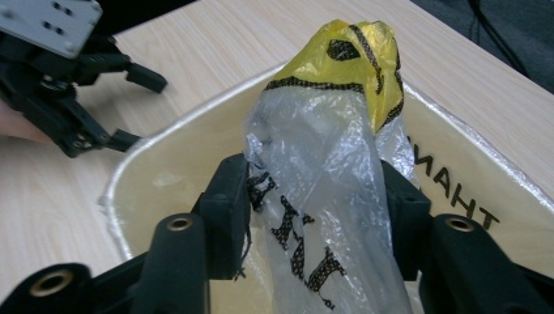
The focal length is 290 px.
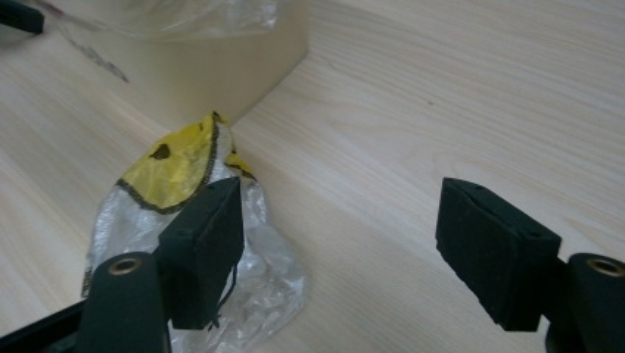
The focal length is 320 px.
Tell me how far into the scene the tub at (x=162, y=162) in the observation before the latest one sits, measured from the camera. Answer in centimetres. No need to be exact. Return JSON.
{"result_cm": 15}
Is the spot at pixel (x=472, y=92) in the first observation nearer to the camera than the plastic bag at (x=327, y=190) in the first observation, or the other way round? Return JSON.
{"result": "plastic bag at (x=327, y=190) in the first observation"}
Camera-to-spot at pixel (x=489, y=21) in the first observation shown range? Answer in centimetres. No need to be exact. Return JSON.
{"result_cm": 123}
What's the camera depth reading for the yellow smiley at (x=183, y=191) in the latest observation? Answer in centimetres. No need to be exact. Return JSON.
{"result_cm": 15}
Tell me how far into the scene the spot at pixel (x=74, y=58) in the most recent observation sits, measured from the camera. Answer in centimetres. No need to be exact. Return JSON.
{"result_cm": 30}
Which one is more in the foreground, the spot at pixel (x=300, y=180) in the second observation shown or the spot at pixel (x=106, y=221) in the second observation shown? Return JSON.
{"result": "spot at pixel (x=106, y=221) in the second observation shown"}
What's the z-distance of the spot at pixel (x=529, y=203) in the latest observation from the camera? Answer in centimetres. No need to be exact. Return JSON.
{"result_cm": 19}
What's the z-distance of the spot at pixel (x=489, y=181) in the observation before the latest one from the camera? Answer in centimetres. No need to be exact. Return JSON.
{"result_cm": 14}
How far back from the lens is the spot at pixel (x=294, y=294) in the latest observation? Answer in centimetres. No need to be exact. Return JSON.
{"result_cm": 17}
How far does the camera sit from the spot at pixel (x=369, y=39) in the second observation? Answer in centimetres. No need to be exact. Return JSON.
{"result_cm": 28}
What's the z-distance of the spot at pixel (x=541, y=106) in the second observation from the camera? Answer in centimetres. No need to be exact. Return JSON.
{"result_cm": 23}
